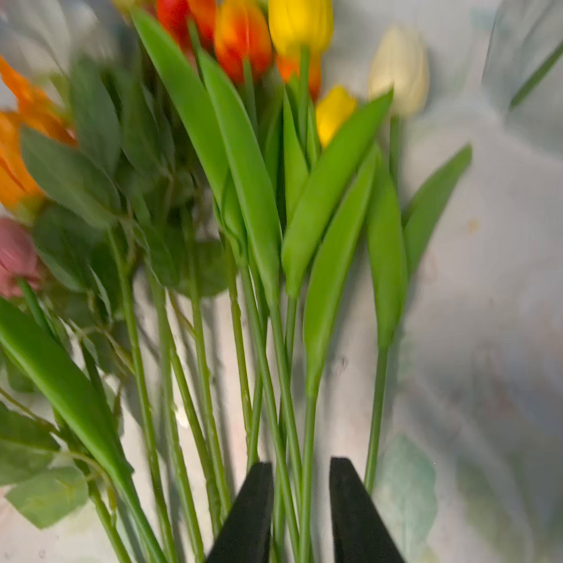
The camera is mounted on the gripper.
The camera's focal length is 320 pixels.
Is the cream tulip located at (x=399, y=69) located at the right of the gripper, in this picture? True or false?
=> true
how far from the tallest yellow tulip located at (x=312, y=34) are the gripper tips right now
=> 19 cm
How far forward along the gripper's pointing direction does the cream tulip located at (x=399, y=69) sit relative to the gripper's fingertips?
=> 15 cm
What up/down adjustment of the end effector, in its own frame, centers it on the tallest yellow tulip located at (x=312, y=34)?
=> up: 13 cm
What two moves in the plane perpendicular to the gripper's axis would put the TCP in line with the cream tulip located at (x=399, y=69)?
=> right: 6 cm; up: 11 cm
